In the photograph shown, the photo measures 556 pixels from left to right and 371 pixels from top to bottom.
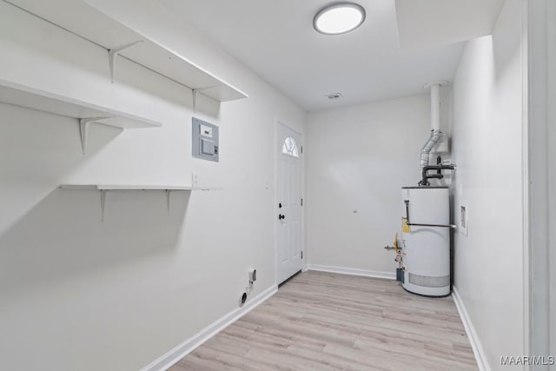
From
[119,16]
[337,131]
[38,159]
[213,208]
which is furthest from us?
[337,131]

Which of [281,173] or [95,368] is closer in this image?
[95,368]

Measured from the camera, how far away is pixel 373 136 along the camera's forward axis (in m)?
4.27

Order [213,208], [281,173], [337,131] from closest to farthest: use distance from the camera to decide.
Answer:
[213,208] < [281,173] < [337,131]

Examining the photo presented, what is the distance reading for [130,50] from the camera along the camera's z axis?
1681mm

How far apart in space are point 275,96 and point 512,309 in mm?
3190

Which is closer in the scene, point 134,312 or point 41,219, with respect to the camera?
point 41,219

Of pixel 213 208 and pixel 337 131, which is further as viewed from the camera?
pixel 337 131

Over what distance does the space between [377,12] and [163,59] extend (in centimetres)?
160

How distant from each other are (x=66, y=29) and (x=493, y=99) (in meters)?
2.47

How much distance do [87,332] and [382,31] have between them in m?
3.00

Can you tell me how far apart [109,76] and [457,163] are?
132 inches

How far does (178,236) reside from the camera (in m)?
2.20

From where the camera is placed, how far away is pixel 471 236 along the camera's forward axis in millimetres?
2367

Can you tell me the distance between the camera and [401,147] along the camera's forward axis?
4.09m

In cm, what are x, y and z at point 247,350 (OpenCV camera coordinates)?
(-25, 133, 224)

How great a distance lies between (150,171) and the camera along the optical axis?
1944 millimetres

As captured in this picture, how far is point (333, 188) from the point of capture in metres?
4.56

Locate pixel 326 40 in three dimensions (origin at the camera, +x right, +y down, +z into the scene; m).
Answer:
(0.44, -1.31, 2.52)

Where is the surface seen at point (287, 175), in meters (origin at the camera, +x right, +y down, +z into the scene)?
(0.15, -0.14, 4.07)

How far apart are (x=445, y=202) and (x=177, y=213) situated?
300 centimetres

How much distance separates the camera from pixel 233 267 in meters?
2.82

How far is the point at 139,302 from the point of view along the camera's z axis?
6.13ft
